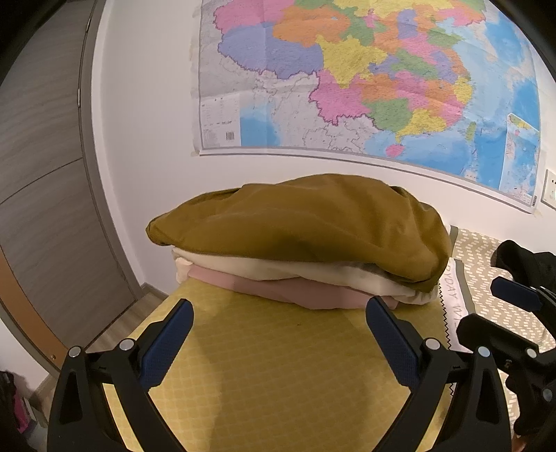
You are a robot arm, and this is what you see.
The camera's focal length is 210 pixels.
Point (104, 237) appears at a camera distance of 875 mm.
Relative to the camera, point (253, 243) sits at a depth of 253 mm.
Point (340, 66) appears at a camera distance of 316 mm.
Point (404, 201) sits 250 mm from the camera.
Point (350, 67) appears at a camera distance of 310 mm.
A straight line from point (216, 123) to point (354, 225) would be 462 mm long.
